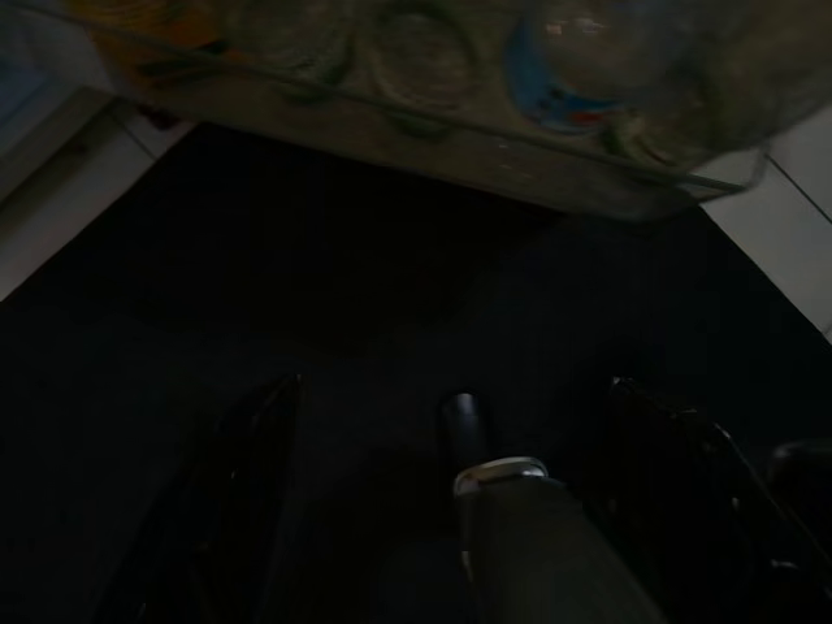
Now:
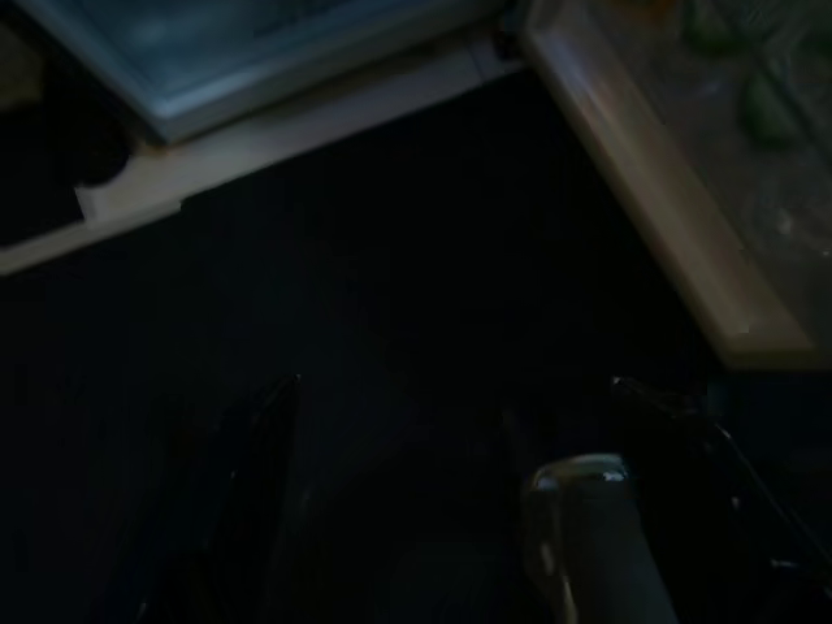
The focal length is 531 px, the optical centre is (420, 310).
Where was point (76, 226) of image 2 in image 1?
out of view
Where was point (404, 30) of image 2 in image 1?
[27, 145]
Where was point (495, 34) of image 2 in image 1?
[141, 105]
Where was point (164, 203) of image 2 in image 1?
out of view
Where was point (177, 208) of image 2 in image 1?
out of view
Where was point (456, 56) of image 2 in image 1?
[114, 142]
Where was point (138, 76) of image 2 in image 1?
out of view
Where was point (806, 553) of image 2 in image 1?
on the gripper
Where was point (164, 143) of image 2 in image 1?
out of view
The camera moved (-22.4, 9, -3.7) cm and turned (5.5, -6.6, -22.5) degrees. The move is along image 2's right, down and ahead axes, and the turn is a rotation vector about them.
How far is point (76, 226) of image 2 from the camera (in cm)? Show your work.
In image 1: out of view, so can't triangulate
Depth by eye ≈ 62.0 cm
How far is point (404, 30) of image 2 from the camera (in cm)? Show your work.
In image 1: (27, 145)
Lens distortion: small
Without the rotation = (27, 145) rotated by (-5.5, 6.6, 22.5) degrees = (197, 95)
Parallax in x = 197 - 404 = -207 px
Pixels from centre = 197 - 420 = -223 px
Depth = (focal length * move right - pixels from centre * move ahead) / parallax = (531 * (-22.4) - (-223) * (-3.7)) / (-207) = (-11894.4 - 825.1) / (-207) = -12719.5 / (-207) = 61.4 cm
